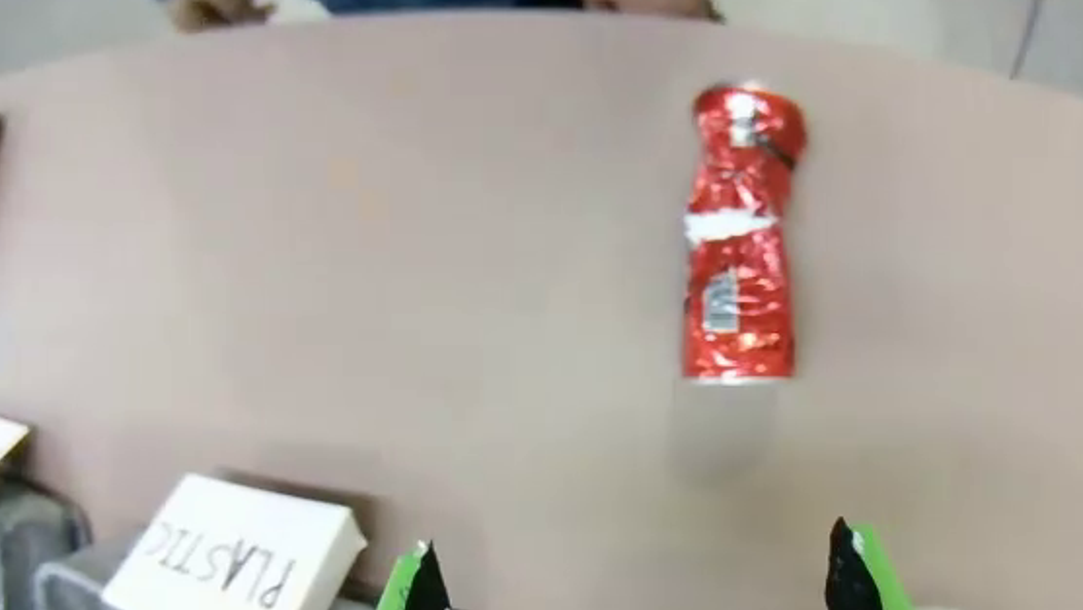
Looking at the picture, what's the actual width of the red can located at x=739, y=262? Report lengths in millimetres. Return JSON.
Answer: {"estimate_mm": 43}
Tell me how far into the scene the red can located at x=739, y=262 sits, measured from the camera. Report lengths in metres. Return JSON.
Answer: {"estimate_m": 0.293}
